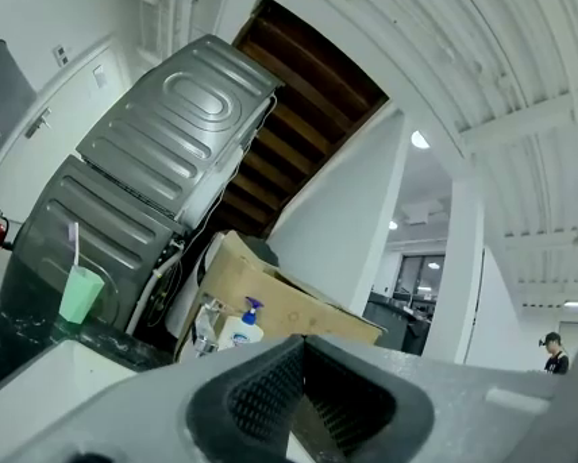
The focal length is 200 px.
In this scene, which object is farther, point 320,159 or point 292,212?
point 292,212

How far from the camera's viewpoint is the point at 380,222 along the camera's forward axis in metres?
1.049

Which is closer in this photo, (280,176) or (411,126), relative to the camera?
(411,126)

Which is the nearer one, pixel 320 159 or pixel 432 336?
pixel 432 336

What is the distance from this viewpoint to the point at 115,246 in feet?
1.893

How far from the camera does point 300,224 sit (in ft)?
6.624

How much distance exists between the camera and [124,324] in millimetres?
557

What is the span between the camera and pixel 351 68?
1.389 m

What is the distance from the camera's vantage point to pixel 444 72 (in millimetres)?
1089

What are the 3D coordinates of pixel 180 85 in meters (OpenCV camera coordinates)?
(-0.466, -0.613, 0.707)

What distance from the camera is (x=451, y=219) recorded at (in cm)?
150.9

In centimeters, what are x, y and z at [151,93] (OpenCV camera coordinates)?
(-56.0, -55.4, 65.4)

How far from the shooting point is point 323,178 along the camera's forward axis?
7.163ft

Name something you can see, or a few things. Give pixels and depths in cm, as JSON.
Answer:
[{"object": "cardboard box", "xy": [276, 300], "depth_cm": 51.0}, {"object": "pump bottle", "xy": [250, 324], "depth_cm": 45.2}]

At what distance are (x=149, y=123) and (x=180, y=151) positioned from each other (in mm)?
174

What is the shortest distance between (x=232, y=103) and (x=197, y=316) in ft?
2.794

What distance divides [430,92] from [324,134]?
3.284 ft

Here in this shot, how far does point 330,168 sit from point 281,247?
103.1cm
